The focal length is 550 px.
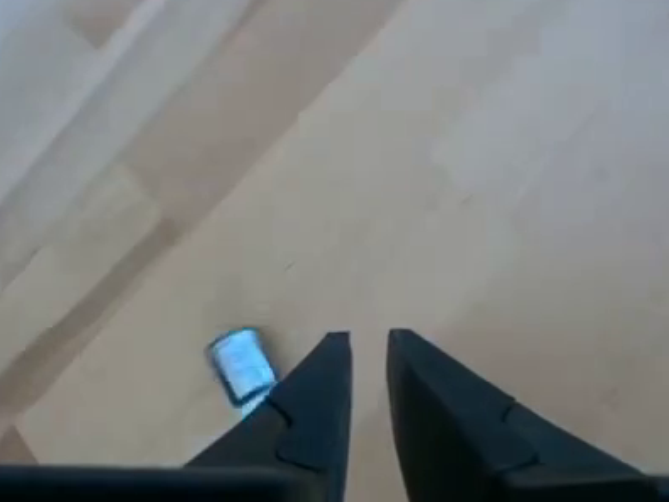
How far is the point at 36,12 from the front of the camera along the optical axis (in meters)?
0.24

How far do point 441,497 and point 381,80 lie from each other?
0.16 metres

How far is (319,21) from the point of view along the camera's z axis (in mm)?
215

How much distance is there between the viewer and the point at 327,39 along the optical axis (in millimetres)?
212

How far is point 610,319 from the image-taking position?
17.4cm

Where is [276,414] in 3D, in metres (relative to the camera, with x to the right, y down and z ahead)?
(-0.007, 0.021, 0.070)

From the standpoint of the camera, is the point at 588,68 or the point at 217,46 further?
the point at 217,46

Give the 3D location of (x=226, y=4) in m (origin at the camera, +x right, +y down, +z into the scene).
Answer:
(-0.045, -0.101, 0.224)

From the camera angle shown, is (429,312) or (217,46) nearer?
(429,312)

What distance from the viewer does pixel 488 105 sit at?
195 millimetres

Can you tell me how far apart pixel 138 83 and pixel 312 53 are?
0.07 meters

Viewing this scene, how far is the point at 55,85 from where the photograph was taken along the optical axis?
9.12 inches

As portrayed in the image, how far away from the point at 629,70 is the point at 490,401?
0.16 m

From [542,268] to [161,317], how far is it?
0.13 meters

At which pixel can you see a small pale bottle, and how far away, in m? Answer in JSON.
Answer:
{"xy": [243, 365], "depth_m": 0.188}

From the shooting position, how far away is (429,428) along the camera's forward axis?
0.249 feet

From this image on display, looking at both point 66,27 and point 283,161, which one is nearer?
point 283,161

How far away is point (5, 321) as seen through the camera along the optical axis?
21.1 cm
